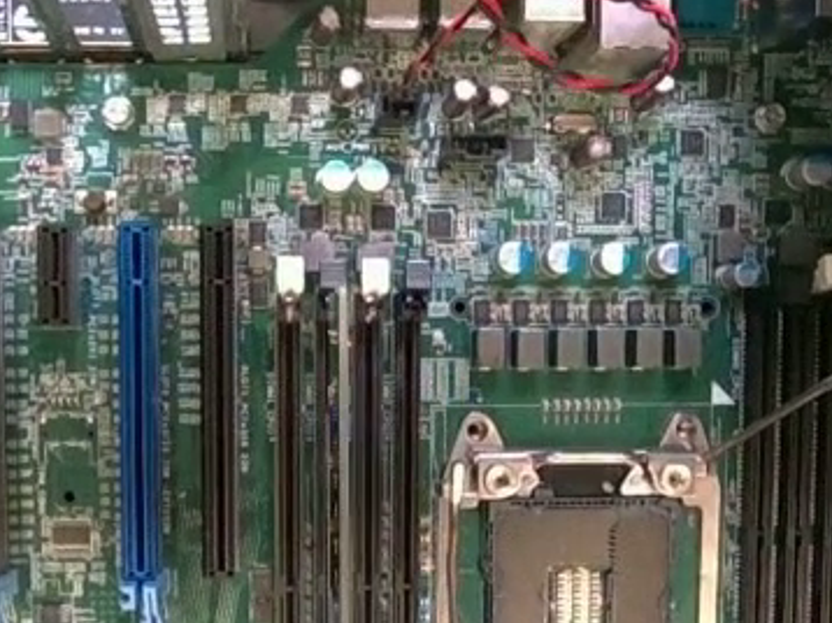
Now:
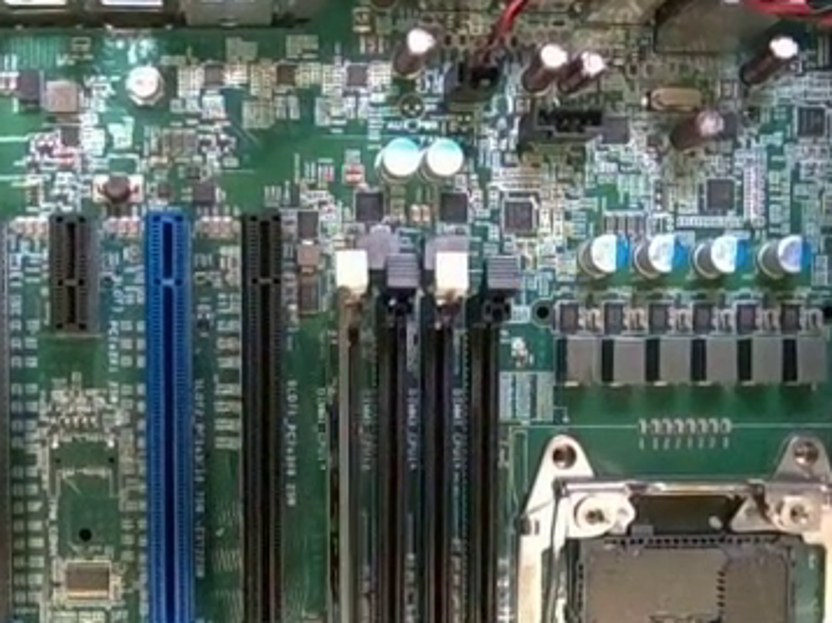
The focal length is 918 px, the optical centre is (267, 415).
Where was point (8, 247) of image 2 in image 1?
[2, 252]
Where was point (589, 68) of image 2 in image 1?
[495, 99]
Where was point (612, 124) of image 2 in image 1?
[519, 145]
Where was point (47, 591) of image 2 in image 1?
[37, 545]
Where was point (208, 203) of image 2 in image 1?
[172, 214]
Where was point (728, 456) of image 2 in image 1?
[619, 431]
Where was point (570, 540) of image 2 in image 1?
[482, 501]
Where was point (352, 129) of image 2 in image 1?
[295, 150]
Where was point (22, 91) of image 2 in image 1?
[13, 118]
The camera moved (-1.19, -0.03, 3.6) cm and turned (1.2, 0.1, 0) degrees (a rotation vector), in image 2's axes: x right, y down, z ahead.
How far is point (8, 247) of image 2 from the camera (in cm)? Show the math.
Same point in image 1: (2, 252)
Lens distortion: small
Without the rotation = (2, 252) rotated by (-1.2, -0.1, 0) degrees = (1, 272)
Shift in y = 272 - 247 = 25 px
Pixels from centre = 272 - 415 = -143 px
Depth = (focal length * move down - pixels from centre * move ahead) / shift = (918 * (-0.03) - (-143) * 3.6) / 25 = (-27.54 - (-514.8)) / 25 = 487.26 / 25 = 19.5 cm
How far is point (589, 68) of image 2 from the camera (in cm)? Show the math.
Same point in image 1: (495, 99)
Lens distortion: small
Without the rotation = (495, 99) rotated by (-1.2, -0.1, 0) degrees = (492, 120)
Shift in x = 492 - 589 = -97 px
Pixels from centre = 492 - 267 = 225 px
Depth = (focal length * move right - pixels from centre * move ahead) / shift = (918 * (-1.19) - 225 * 3.6) / (-97) = (-1092.42 - 810) / (-97) = -1902.42 / (-97) = 19.6 cm
